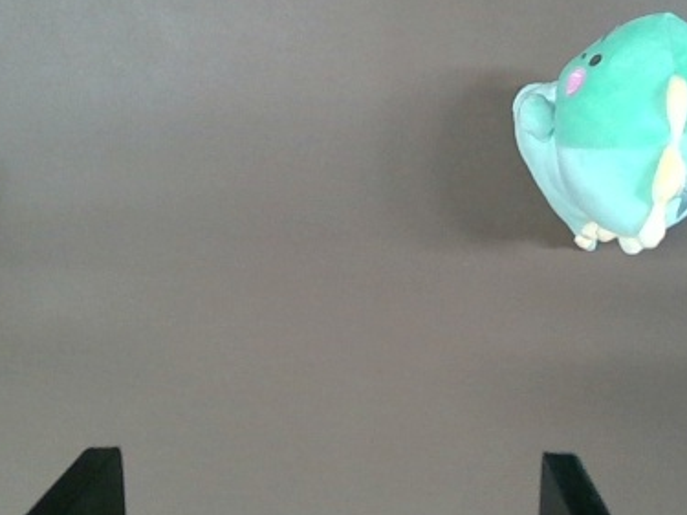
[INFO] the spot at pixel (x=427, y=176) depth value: 56.2 centimeters
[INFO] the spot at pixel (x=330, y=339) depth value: 59.4 centimeters
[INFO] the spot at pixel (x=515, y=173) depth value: 55.3 centimeters
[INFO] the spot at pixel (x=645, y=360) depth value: 56.6 centimeters
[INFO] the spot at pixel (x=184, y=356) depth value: 61.2 centimeters
